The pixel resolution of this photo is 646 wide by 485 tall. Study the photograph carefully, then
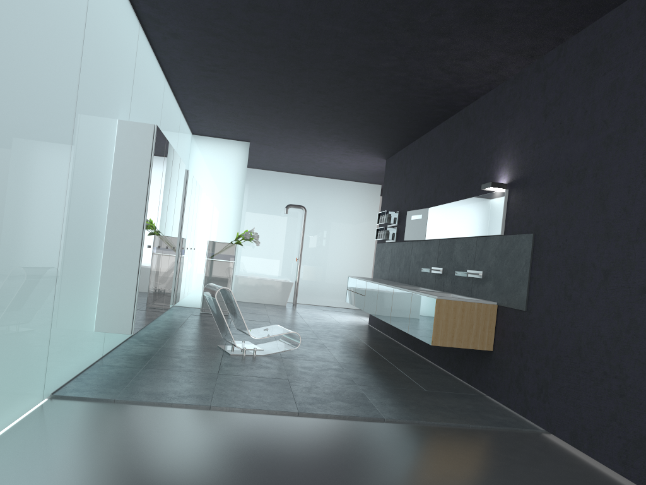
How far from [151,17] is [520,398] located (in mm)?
5650

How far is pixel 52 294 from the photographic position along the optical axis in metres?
4.40

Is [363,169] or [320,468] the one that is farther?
[363,169]

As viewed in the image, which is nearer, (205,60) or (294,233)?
(205,60)

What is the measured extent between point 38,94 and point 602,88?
177 inches

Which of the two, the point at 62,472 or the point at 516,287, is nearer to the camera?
the point at 62,472

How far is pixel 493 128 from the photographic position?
709 cm

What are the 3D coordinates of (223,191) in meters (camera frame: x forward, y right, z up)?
(12.34, -2.21, 1.40)

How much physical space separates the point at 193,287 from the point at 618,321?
9438 mm

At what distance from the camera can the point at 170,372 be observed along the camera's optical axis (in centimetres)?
590

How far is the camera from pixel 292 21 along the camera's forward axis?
230 inches

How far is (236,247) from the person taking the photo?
488 inches

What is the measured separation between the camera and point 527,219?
5.96 m

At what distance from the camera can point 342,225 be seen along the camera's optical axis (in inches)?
653

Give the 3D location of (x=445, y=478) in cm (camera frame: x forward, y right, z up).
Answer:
(377, 83, -151)

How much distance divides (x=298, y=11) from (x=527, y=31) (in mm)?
2256

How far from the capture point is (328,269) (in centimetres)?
1654

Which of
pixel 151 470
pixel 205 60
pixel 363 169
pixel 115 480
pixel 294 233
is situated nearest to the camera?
pixel 115 480

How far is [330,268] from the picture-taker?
652 inches

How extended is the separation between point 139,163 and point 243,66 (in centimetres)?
237

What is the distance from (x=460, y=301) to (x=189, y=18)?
4.31 m

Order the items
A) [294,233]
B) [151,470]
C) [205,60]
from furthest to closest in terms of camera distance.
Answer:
[294,233] → [205,60] → [151,470]

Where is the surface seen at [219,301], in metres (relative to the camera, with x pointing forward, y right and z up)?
(11.56, -2.13, -0.97)
